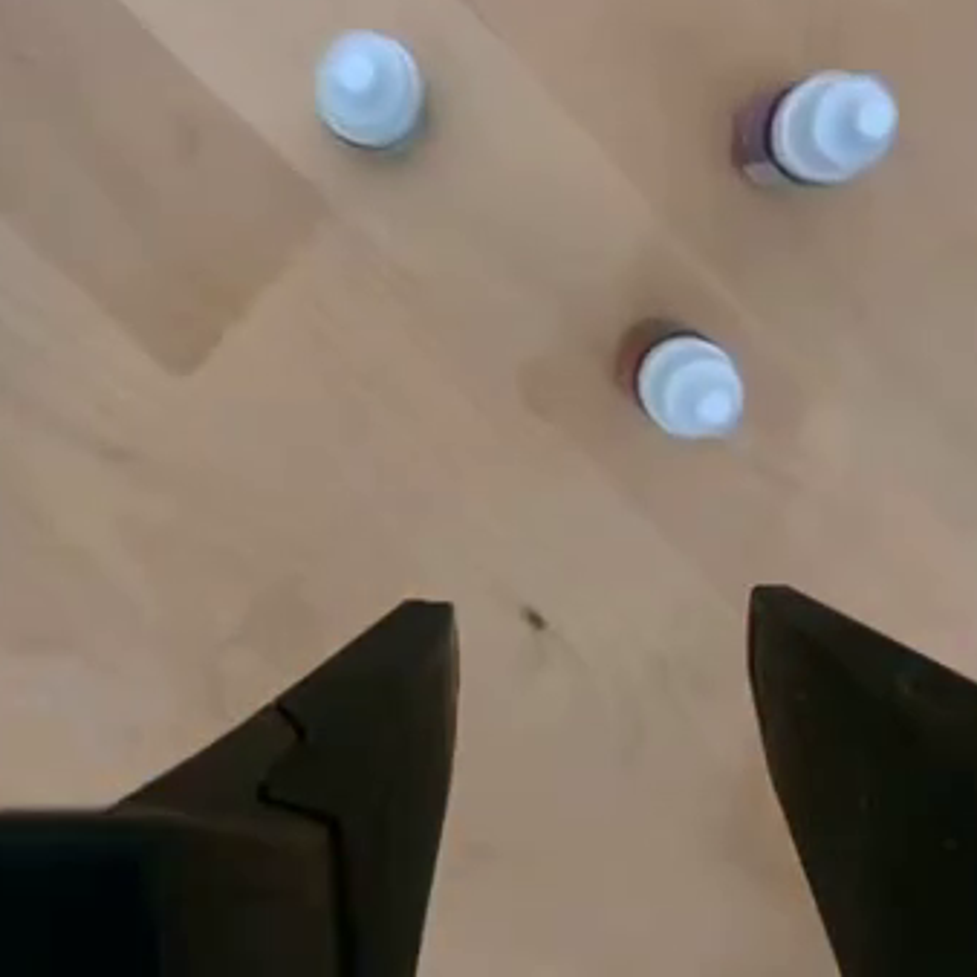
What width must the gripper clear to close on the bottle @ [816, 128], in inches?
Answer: 0.7 in
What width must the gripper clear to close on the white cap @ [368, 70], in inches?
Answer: 0.7 in
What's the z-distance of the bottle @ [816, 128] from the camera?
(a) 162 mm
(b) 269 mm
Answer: a
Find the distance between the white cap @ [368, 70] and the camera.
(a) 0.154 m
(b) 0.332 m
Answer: a
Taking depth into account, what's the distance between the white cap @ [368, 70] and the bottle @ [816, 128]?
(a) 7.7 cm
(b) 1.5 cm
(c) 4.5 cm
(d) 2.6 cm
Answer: a
